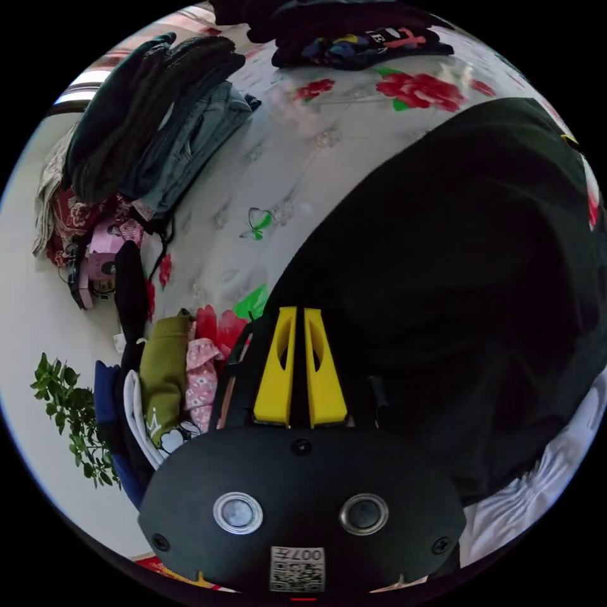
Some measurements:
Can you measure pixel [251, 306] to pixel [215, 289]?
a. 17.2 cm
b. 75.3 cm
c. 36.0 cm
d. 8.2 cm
d
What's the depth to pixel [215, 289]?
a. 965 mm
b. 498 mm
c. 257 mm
c
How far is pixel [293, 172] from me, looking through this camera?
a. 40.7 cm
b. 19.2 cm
b
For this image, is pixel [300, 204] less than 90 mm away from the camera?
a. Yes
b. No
b
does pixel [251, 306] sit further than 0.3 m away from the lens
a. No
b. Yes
a
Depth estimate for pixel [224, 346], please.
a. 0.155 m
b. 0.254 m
b
